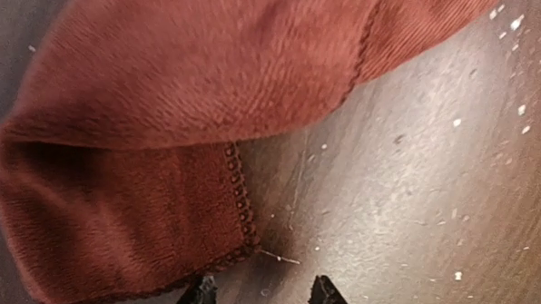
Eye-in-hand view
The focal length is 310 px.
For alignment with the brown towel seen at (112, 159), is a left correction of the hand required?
yes

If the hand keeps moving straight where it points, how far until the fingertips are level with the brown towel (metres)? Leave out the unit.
0.022

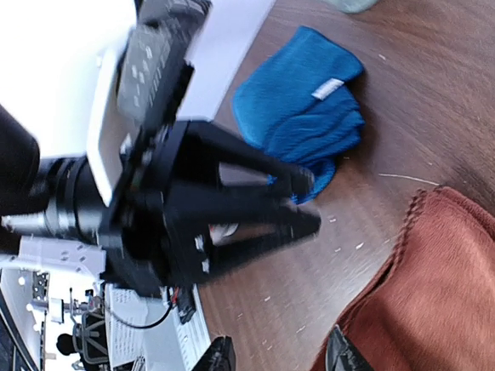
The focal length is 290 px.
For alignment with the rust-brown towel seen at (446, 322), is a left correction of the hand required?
no

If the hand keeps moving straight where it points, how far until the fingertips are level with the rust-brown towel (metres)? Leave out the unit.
0.023

